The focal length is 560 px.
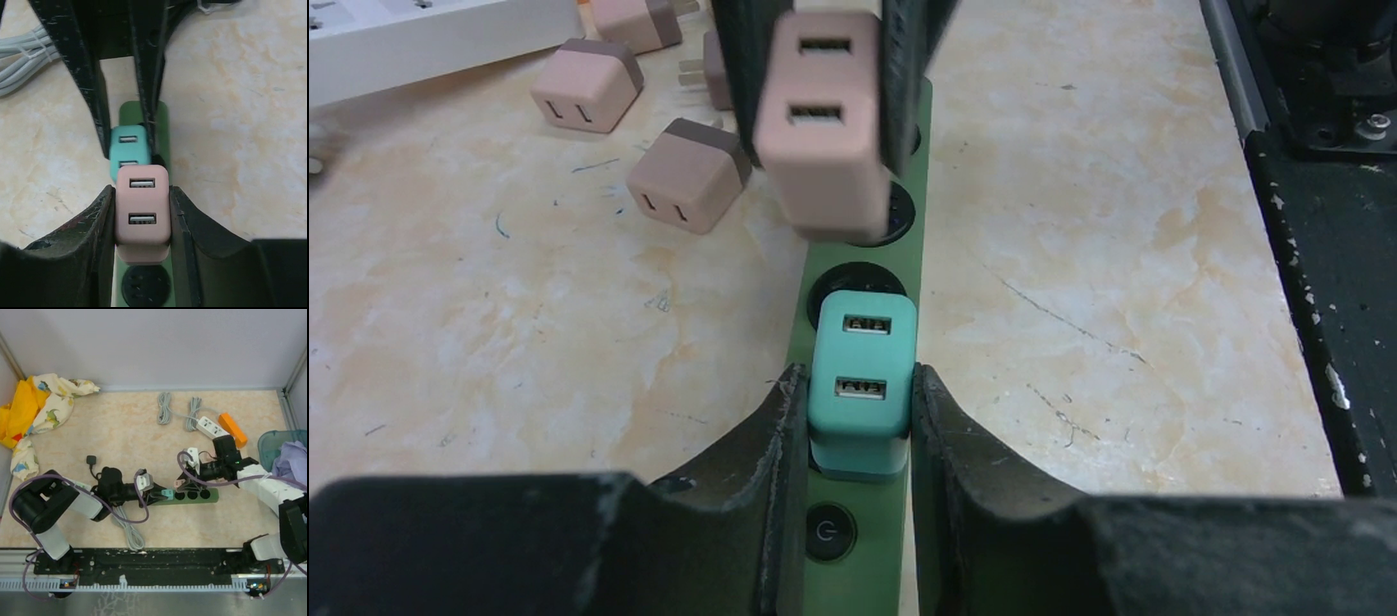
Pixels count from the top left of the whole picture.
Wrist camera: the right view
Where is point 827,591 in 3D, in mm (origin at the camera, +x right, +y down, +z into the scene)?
(-9, 78, 153)

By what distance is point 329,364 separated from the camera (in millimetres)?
233

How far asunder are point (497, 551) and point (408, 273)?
11.73 inches

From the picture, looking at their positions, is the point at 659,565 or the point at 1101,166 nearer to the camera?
the point at 659,565

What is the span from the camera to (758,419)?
10.4 centimetres

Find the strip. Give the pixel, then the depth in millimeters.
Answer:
[860, 551], 157 millimeters

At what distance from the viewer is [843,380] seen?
13.7 centimetres

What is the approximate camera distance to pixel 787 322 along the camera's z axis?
0.773ft

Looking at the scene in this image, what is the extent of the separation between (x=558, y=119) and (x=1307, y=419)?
1.234ft

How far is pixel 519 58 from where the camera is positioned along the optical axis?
34.3 cm

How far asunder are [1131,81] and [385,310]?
394 mm

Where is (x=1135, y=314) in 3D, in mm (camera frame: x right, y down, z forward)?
(115, 3, 231)

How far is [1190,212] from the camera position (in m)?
0.259

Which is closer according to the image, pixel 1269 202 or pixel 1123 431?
pixel 1123 431

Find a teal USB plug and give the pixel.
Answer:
[860,393]

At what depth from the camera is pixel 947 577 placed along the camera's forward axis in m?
0.072

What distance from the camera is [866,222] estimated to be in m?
0.132

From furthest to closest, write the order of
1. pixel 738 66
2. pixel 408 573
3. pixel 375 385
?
pixel 375 385 > pixel 738 66 > pixel 408 573

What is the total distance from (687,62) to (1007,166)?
18.5cm
